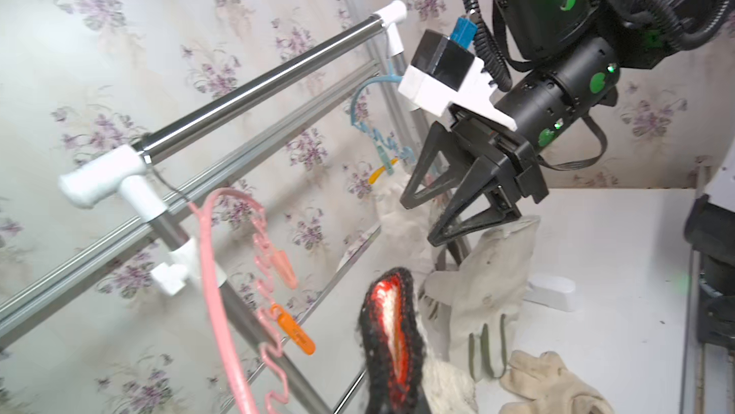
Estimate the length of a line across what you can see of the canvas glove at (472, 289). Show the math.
Real span ≈ 15.5 cm
Endpoints: (428, 277), (520, 302)
Span in the image = √((520 − 428)² + (302 − 277)²) = 95 px
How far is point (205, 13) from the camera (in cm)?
70.1
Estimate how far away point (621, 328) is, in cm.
52.4
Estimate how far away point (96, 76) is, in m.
0.578
